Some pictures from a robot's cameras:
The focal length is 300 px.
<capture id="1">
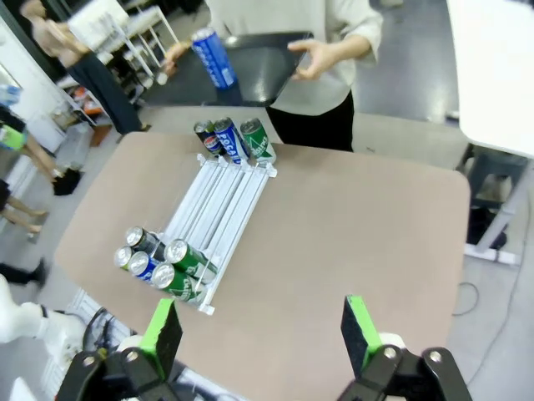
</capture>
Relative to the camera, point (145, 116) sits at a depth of 290 centimeters.
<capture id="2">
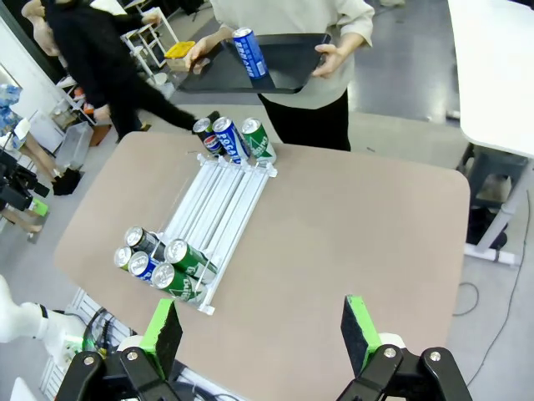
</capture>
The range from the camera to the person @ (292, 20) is 66 centimeters.
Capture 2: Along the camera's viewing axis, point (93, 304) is 90 centimeters out.
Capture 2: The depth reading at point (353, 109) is 204 centimeters.
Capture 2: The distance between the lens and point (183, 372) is 70 centimeters.
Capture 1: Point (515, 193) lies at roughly 95 centimeters from the camera.
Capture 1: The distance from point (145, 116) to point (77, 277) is 249 centimeters.
